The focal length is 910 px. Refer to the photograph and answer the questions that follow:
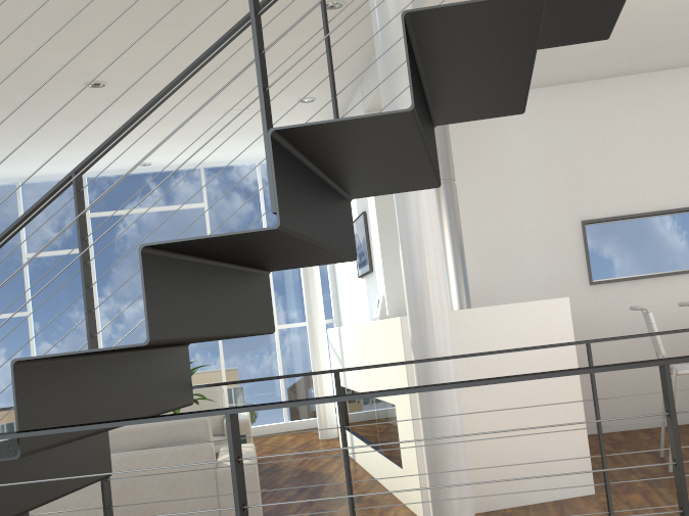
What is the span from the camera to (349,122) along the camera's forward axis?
1.54m

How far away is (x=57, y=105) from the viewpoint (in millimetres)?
5710

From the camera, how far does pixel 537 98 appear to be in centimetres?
570

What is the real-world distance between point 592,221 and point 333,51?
6.27 feet

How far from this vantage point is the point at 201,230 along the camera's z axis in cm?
813

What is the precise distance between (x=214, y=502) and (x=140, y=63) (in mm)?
2601

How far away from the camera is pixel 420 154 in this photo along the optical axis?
1.90m

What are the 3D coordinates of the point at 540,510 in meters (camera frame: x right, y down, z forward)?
(0.79, 1.02, 3.62)

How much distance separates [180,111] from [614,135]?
9.38ft

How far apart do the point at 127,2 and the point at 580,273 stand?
3.10 meters

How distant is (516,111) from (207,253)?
981mm

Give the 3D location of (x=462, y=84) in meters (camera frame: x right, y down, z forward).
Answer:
(0.26, -0.39, 2.01)

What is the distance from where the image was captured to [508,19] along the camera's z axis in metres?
1.60

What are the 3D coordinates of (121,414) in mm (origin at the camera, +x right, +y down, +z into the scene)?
(-483, 339, 1995)

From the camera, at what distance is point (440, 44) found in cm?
171

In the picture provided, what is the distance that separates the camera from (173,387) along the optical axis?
2.33 meters

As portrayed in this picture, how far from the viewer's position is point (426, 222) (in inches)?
122

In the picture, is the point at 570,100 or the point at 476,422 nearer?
the point at 476,422

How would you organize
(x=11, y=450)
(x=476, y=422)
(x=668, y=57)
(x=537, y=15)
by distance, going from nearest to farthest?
(x=537, y=15)
(x=11, y=450)
(x=476, y=422)
(x=668, y=57)

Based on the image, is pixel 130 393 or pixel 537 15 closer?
pixel 537 15

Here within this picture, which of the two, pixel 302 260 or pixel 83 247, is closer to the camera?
pixel 302 260

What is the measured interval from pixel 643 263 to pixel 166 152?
152 inches

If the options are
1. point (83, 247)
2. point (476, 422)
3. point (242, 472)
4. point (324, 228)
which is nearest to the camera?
point (242, 472)
